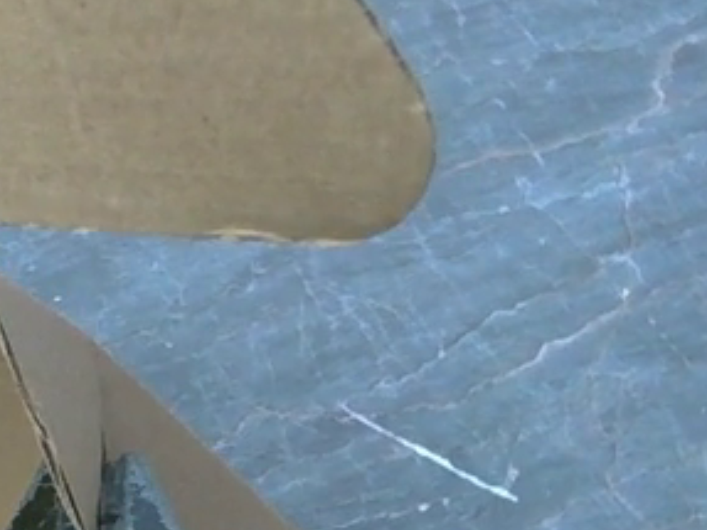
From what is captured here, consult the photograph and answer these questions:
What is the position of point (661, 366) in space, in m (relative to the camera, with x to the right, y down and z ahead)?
(0.094, 0.033, 0.367)

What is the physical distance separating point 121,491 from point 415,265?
0.300 meters

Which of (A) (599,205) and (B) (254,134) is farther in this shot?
(A) (599,205)

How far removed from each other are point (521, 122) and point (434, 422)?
0.145m

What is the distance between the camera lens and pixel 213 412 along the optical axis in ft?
1.264

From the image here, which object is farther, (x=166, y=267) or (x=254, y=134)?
(x=166, y=267)

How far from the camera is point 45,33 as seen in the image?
3.40 inches

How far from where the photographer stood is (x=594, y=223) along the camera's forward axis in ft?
1.352

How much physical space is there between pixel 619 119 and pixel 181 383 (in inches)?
7.71

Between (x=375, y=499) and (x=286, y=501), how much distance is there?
29mm

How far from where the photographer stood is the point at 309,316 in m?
0.408

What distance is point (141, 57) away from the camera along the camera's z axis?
87 millimetres

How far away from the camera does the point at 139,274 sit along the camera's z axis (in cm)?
44.0

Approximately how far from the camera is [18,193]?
96 mm

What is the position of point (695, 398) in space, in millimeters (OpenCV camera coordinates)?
(102, 42, 357)

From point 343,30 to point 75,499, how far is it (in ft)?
0.190

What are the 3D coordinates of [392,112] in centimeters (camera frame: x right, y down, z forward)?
(0.3, -1.2, 8.8)

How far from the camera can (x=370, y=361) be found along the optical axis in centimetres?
38.9

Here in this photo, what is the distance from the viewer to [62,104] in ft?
0.297
